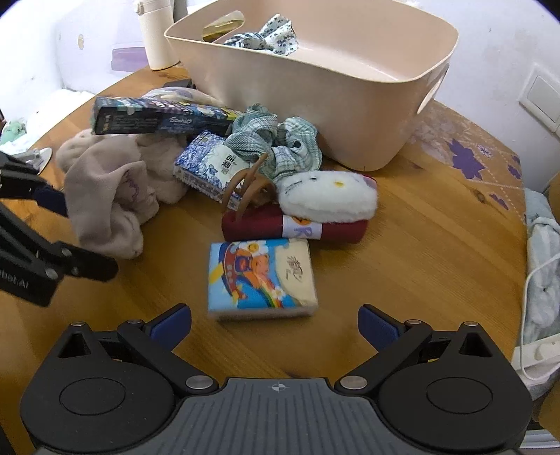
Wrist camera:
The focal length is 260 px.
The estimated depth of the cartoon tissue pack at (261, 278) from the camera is 16 centimetres.
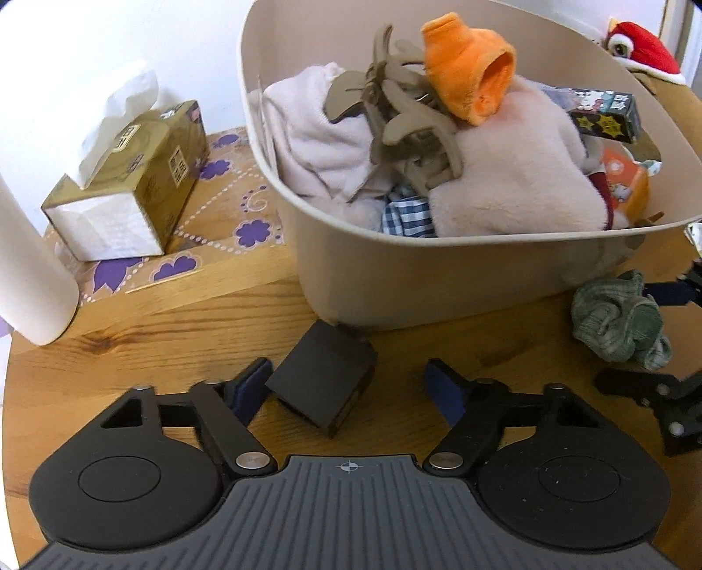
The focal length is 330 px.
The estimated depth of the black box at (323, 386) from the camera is 13 centimetres.
